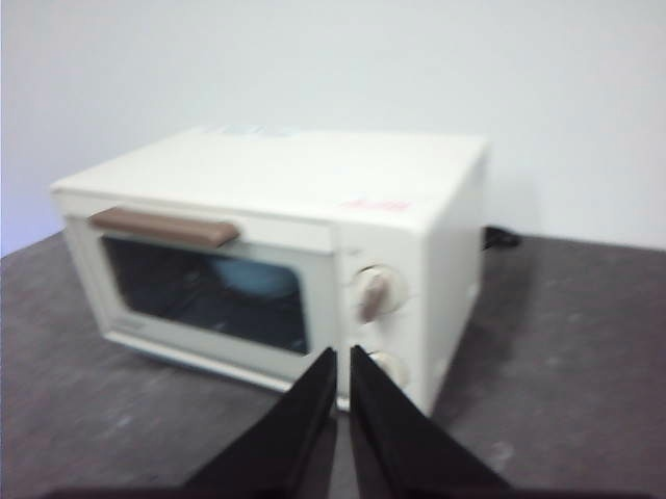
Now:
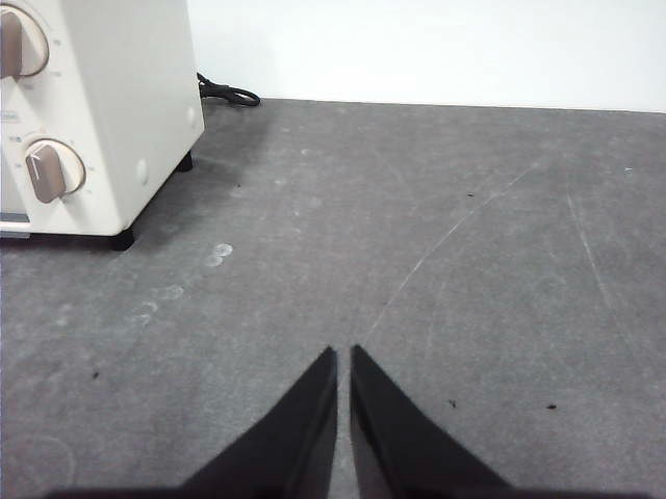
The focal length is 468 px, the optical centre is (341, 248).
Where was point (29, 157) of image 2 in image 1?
hidden
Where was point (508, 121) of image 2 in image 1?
out of view
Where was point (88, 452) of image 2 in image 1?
out of view
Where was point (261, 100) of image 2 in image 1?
[521, 239]
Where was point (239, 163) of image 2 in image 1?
[506, 328]
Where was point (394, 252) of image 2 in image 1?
out of view
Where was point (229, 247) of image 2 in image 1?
[508, 449]
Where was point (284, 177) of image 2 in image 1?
[556, 354]
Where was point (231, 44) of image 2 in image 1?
[496, 186]
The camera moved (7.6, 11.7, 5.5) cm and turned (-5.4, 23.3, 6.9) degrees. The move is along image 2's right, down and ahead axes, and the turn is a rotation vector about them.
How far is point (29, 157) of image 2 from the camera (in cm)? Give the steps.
In image 1: hidden, so can't triangulate
Estimated depth ≈ 27.6 cm
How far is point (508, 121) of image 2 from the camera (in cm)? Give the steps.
In image 1: out of view, so can't triangulate
Estimated depth ≈ 64.0 cm
